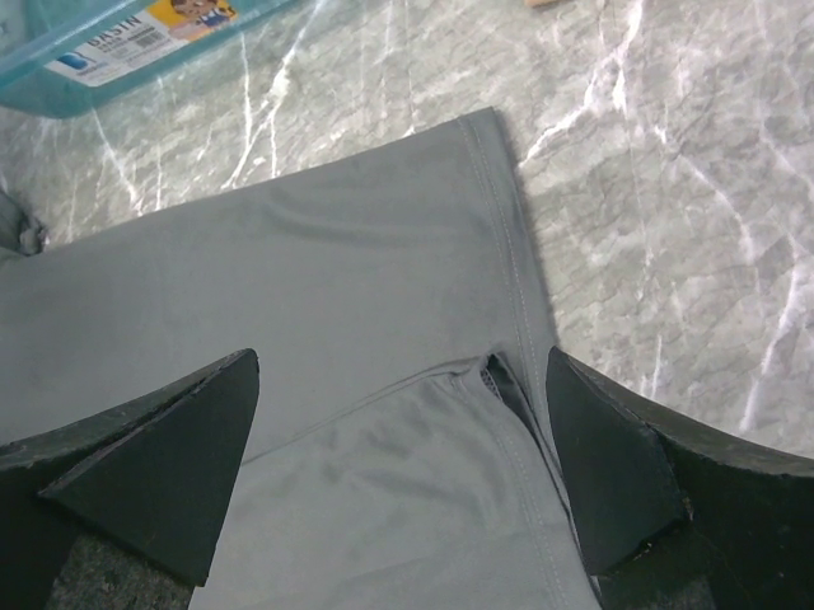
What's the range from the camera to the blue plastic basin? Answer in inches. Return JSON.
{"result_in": 12.2}
